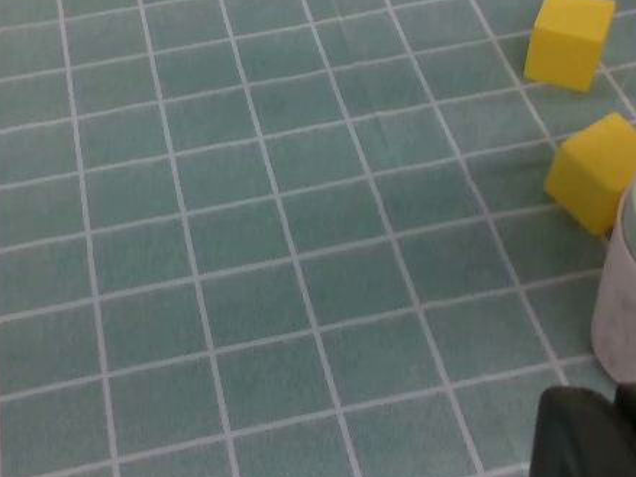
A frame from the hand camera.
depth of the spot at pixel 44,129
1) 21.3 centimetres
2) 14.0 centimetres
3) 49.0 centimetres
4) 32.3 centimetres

3

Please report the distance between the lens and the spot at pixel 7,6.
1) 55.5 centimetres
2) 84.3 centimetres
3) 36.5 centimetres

1

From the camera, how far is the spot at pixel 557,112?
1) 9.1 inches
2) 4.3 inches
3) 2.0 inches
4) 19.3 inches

4

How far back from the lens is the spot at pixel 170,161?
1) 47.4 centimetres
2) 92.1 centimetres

1

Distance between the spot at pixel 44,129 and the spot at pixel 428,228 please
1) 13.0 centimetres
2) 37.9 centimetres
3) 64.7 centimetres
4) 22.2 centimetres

4

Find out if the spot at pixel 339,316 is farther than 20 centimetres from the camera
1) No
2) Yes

2

